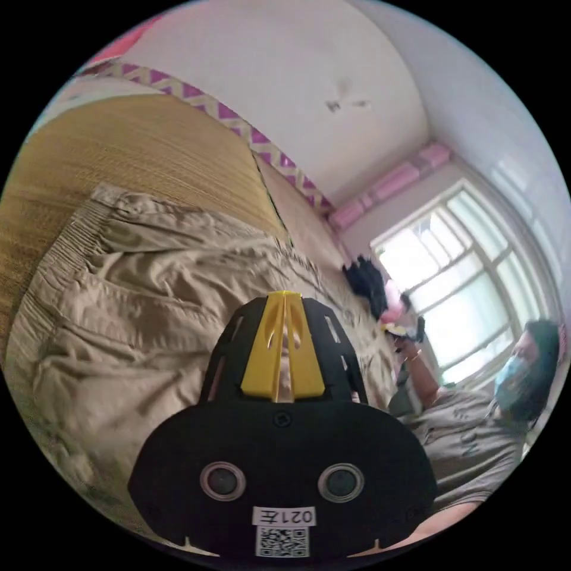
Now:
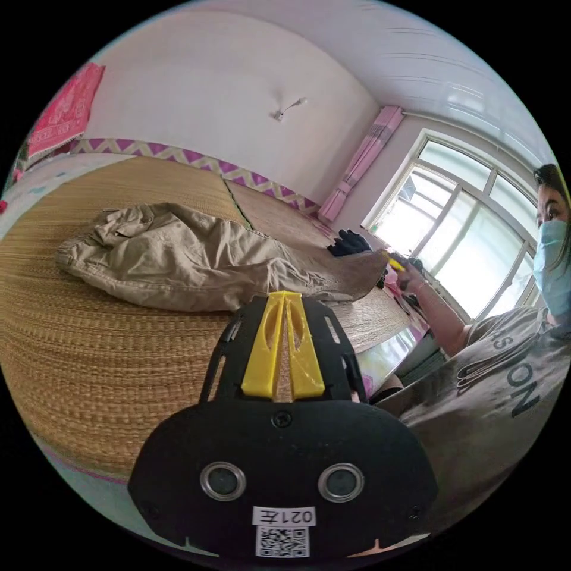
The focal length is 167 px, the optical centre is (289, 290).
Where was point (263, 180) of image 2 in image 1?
[290, 165]
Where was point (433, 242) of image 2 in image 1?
[430, 286]
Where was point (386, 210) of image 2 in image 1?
[397, 237]
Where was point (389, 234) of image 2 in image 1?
[393, 264]
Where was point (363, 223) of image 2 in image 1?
[372, 243]
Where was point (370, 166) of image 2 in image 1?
[400, 191]
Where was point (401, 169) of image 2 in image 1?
[427, 207]
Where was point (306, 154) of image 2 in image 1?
[342, 154]
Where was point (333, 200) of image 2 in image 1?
[350, 209]
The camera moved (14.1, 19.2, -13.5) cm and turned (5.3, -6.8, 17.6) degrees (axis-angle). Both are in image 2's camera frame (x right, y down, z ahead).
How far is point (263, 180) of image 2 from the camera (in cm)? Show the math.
In image 1: (290, 165)
Lens distortion: too large to triangulate
Depth by eye ≈ 258.1 cm
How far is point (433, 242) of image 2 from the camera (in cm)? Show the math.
In image 1: (430, 286)
Lens distortion: too large to triangulate
Depth by eye ≈ 199.0 cm
